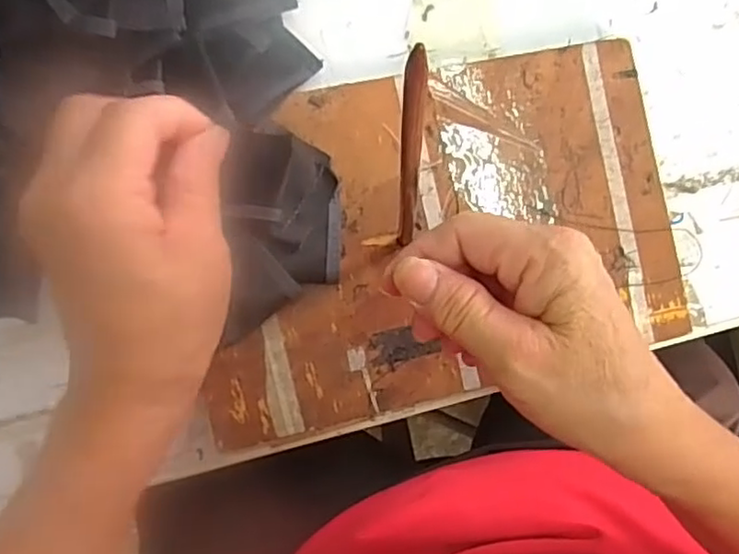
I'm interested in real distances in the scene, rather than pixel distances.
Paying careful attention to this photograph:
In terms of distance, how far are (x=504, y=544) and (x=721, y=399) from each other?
0.219 m

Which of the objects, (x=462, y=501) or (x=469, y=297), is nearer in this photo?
(x=469, y=297)

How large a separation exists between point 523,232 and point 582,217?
0.523 feet

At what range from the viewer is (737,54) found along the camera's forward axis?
1.224 feet

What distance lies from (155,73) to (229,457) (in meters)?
0.203

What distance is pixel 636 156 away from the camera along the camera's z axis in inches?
14.11

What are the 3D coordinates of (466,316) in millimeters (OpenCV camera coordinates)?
(34, 13, 218)

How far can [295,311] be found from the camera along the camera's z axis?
356mm

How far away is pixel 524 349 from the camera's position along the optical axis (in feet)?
0.675

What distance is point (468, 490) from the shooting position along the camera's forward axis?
1.108ft

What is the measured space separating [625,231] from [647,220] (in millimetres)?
14

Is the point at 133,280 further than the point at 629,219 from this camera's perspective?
No

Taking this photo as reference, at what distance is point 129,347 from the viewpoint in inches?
9.17

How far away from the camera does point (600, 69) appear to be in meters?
0.363

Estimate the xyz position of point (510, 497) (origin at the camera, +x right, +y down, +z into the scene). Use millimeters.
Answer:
(74, 114, 324)

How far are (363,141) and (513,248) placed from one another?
6.68 inches

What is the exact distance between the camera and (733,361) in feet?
3.146

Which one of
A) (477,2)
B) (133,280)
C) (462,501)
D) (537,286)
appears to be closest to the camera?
(537,286)

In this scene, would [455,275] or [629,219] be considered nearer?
[455,275]

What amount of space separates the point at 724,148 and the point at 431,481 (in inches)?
10.43

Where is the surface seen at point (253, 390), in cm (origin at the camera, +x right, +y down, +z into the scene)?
(-5.8, 6.0, 35.4)

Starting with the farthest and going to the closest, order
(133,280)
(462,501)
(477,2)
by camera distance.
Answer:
(477,2), (462,501), (133,280)

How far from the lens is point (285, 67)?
0.367 meters
